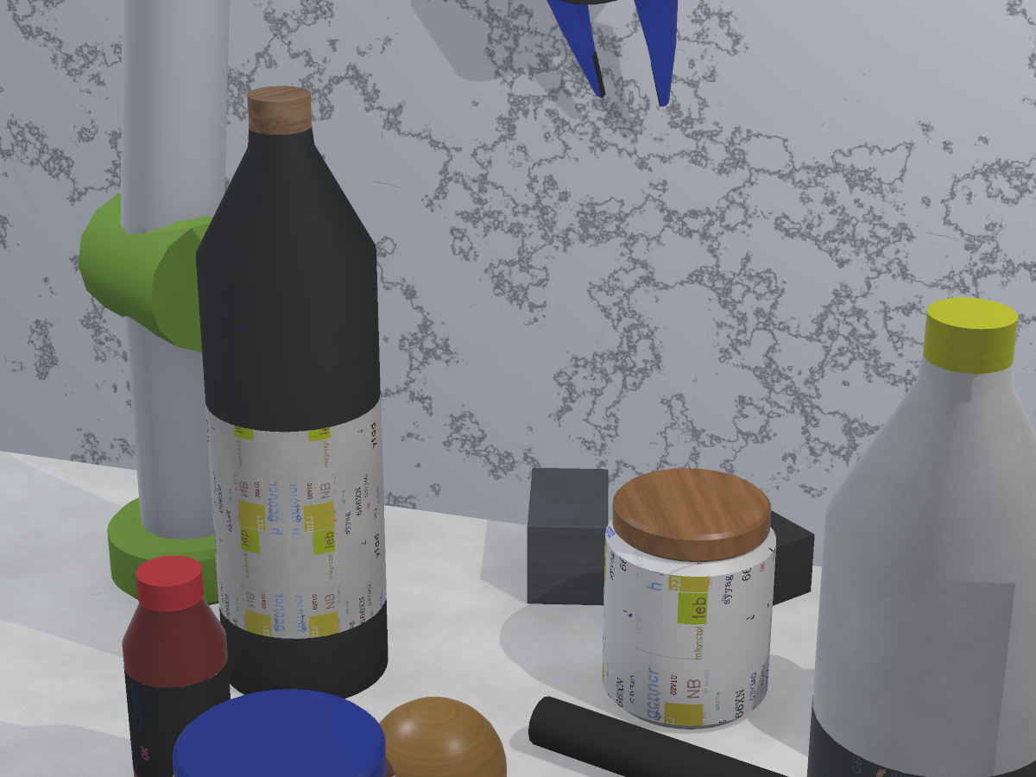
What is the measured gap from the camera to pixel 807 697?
101.3cm

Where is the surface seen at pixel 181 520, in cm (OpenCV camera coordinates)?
(-18.9, 7.4, 109.5)

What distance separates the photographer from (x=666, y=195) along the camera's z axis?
1311 mm

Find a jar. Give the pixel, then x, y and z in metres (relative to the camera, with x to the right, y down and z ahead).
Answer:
(688, 597), at (0.083, 0.102, 0.949)

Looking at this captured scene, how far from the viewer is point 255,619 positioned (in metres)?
0.99

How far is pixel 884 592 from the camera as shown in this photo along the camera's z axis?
0.66m

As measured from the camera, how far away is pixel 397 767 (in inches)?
34.02

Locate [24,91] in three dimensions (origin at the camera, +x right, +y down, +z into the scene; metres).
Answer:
(-0.361, -0.218, 1.428)

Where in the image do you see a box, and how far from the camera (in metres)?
[566, 536], 1.085 metres

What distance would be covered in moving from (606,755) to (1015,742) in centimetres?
29.7

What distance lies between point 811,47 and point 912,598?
0.66 meters

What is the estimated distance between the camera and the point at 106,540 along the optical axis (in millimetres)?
1174

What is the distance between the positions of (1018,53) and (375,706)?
1.874 ft

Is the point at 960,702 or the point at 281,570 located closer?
the point at 960,702

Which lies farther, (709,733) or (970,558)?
(709,733)

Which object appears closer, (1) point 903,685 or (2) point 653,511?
(1) point 903,685

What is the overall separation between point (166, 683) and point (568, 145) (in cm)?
55.8

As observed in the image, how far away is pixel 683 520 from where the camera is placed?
37.63 inches

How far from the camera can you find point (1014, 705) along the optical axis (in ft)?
2.19
